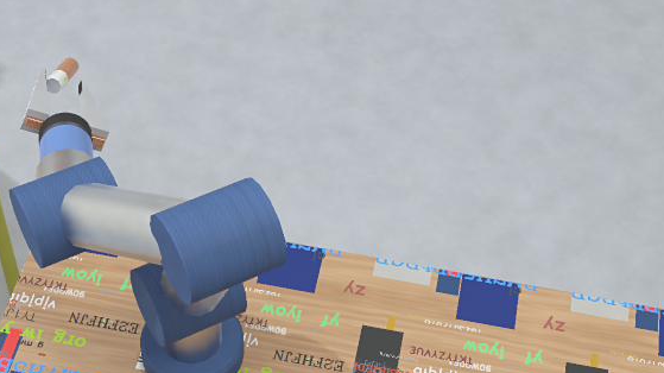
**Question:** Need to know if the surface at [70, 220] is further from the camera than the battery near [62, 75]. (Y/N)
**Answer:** N

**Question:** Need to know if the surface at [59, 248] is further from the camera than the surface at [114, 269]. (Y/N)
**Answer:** N

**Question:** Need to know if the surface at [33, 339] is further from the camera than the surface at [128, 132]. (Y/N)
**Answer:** N

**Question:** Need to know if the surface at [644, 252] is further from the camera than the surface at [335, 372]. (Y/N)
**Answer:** Y

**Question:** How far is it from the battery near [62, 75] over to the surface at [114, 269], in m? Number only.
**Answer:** 0.24

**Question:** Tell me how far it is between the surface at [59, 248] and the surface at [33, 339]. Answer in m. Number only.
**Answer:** 0.22

